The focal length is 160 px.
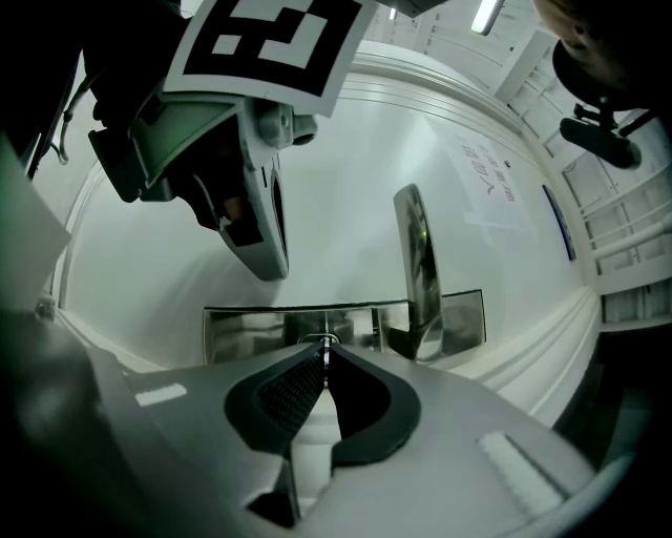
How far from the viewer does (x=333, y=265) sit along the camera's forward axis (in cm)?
16.3

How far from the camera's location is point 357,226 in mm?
175

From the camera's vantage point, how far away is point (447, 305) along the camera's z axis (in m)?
0.153

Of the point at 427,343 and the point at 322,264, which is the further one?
the point at 322,264

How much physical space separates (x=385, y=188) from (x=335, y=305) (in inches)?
6.28

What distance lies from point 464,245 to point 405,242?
13.8 centimetres

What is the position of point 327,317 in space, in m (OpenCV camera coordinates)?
(-0.007, 0.050, 0.146)

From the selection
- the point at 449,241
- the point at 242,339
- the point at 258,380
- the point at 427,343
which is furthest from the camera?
the point at 449,241

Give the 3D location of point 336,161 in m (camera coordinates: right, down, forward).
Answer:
(0.003, -0.146, 0.199)

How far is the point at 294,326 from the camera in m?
0.143

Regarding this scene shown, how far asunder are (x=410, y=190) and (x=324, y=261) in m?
0.102

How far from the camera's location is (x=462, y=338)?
143mm

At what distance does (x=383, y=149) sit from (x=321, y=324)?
26.3 centimetres

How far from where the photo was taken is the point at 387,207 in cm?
18.4

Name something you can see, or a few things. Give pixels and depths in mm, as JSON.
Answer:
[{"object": "handle", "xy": [417, 263], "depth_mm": 100}, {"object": "key blade", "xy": [326, 350], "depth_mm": 103}, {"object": "lock plate", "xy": [252, 328], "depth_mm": 140}]

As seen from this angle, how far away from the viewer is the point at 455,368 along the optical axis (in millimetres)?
133

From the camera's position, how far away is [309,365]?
0.269ft

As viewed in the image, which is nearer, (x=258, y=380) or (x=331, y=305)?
(x=258, y=380)
